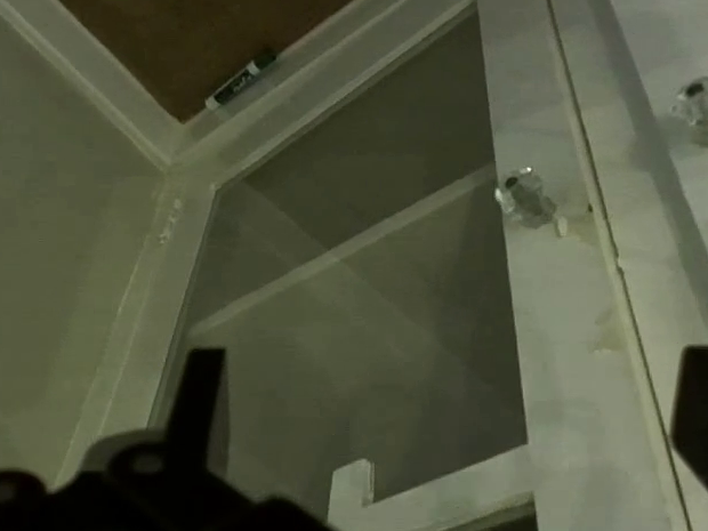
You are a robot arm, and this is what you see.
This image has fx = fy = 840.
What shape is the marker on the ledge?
A slim cylinder

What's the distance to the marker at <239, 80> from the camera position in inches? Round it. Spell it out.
forty-one inches

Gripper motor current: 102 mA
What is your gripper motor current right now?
My gripper motor current is 102 mA.

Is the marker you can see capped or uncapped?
The marker appears to be capped.

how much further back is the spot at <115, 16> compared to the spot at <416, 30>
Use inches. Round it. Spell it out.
seven inches

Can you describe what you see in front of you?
I'm looking up at a white cabinet with glass-paneled doors and clear knobs, next to a pale wall. A marker rests on a ledge at the top, below a brown surface. Dark parts of what is probably my gripper show along the bottom and right edges, and the scene is dimly lit.

